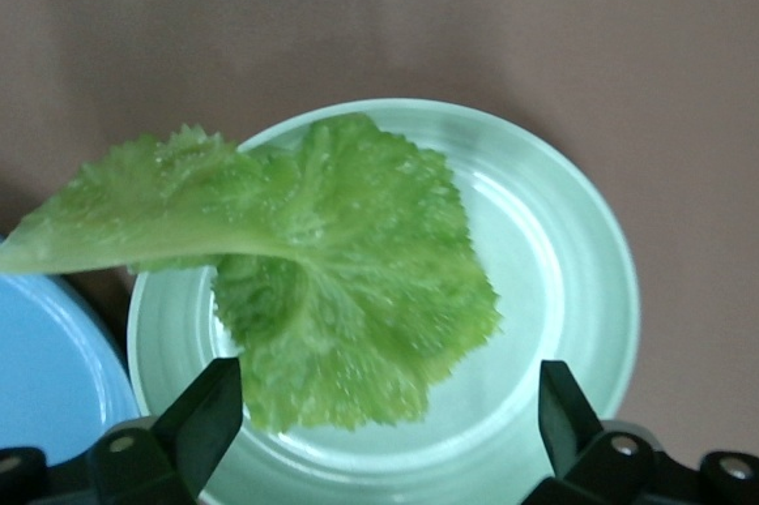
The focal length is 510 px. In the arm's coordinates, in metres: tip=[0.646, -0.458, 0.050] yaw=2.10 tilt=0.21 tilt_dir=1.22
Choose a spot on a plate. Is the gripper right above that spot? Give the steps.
Plate: pixel (553, 251)
Spot straight below the gripper: (382, 331)
Offset right in the image ≈ 0.073 m
Offset up in the image ≈ 0.026 m
Image right, in the arm's axes = (cos(yaw), sin(yaw)) = (cos(2.10), sin(2.10)) = (-0.505, 0.863)
Image up, in the arm's axes = (-sin(yaw), cos(yaw)) = (-0.863, -0.505)
Move = offset right · image right + offset up · image up = 0.073 · (-0.505, 0.863) + 0.026 · (-0.863, -0.505) = (-0.059, 0.050) m
Goal = tip + move = (0.646, -0.458) + (-0.059, 0.050) = (0.587, -0.408) m
Length of the move = √((-0.059)² + 0.050²) = 0.077 m
Lined up (within 0.02 m)? 0.077 ≥ 0.02, so no
